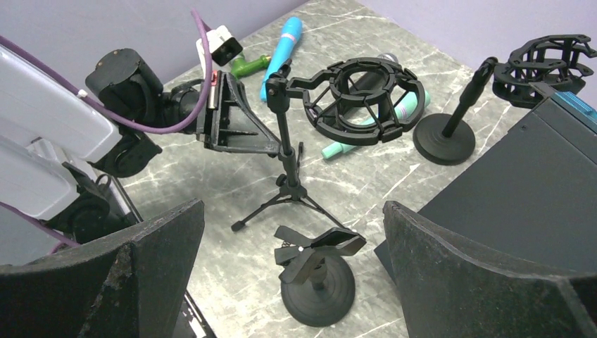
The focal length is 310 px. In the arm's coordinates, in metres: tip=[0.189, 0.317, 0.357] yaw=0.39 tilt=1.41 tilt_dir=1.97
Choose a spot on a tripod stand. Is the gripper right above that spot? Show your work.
Tripod stand: pixel (293, 193)
Spot straight below the gripper: (308, 268)
Error right in the image ≈ -0.034 m
Error up in the image ≈ 0.158 m
Image right, in the arm's axes = (cos(yaw), sin(yaw)) = (cos(0.39), sin(0.39)) = (0.925, 0.380)
Image up, in the arm's axes = (-sin(yaw), cos(yaw)) = (-0.380, 0.925)
Move = error right * image right + error up * image up = -0.034 * (0.925, 0.380) + 0.158 * (-0.380, 0.925) = (-0.091, 0.133) m
Goal = tip + move = (0.189, 0.317) + (-0.091, 0.133) = (0.098, 0.450) m
Length of the move = sqrt((-0.091)^2 + 0.133^2) = 0.161 m
Lined up (within 0.02 m)? 0.161 >= 0.02, so no
